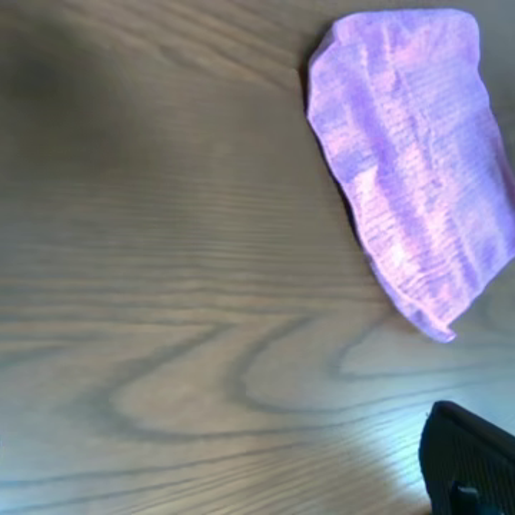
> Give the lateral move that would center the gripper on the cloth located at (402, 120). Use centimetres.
With respect to the gripper tips, the lateral displacement of the cloth located at (402, 120) is 19.1 centimetres right.
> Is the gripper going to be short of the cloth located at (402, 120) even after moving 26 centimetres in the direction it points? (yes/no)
Yes
